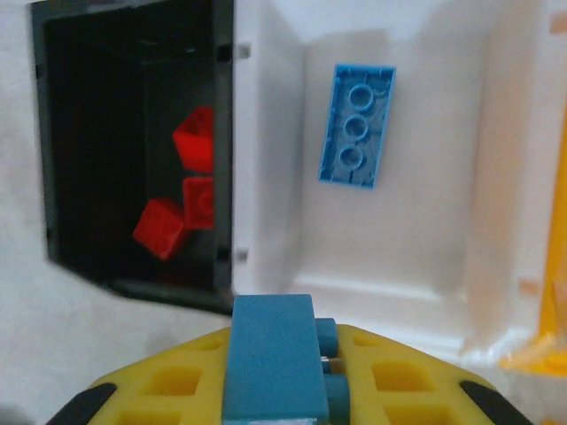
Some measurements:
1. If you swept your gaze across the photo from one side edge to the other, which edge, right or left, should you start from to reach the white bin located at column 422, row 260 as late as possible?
left
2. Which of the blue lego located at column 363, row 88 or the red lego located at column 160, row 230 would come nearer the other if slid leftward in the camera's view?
the blue lego
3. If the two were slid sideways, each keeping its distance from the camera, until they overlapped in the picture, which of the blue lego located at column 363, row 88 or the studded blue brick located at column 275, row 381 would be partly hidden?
the blue lego
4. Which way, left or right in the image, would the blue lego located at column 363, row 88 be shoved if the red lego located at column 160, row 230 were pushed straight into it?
right
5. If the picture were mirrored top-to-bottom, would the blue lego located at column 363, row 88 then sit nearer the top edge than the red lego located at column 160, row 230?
no
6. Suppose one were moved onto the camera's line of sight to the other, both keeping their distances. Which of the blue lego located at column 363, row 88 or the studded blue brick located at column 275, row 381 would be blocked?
the blue lego
